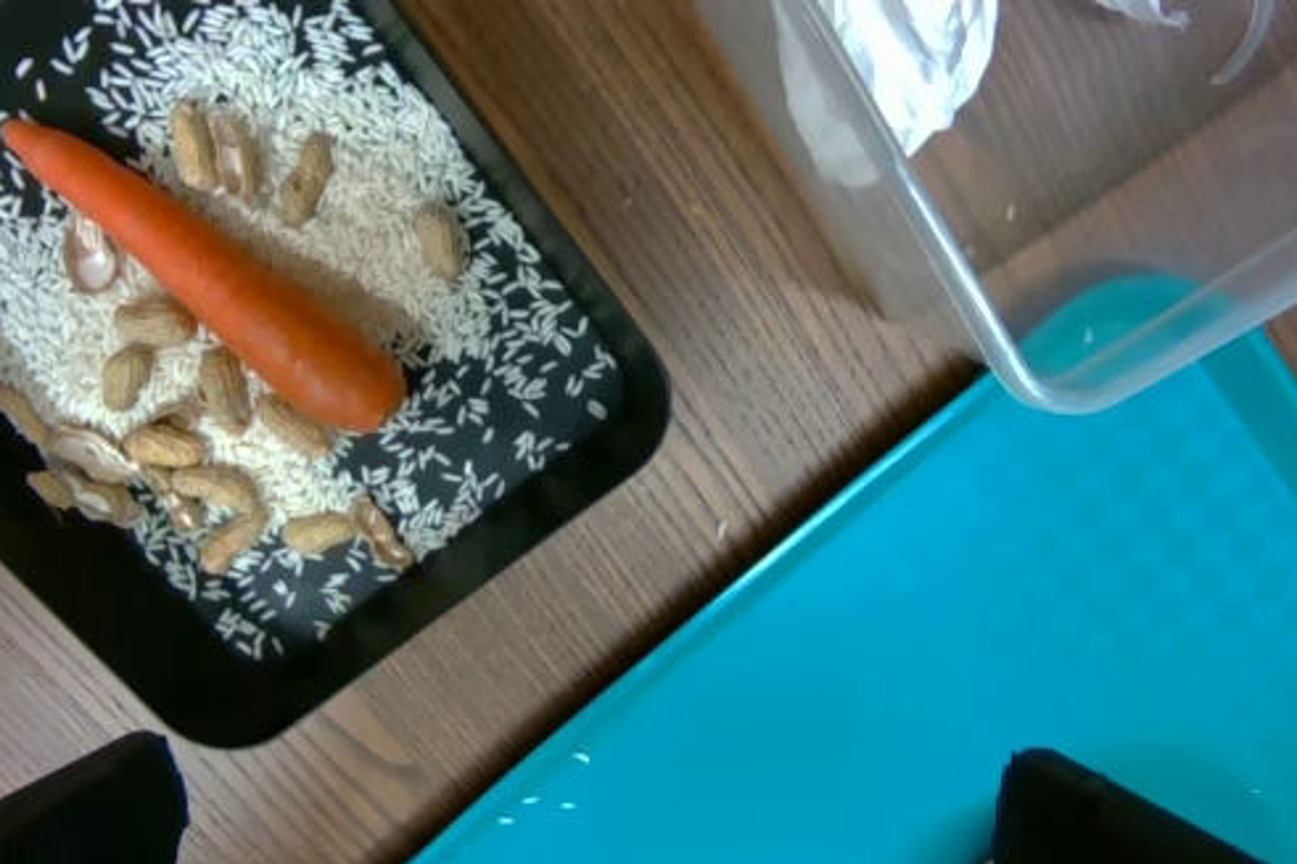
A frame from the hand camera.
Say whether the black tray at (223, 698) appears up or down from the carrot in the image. Down
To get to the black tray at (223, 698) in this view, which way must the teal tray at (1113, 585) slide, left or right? Left
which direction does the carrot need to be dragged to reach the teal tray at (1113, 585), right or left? Right
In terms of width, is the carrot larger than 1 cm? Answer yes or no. Yes
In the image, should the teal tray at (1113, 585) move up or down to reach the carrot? Up
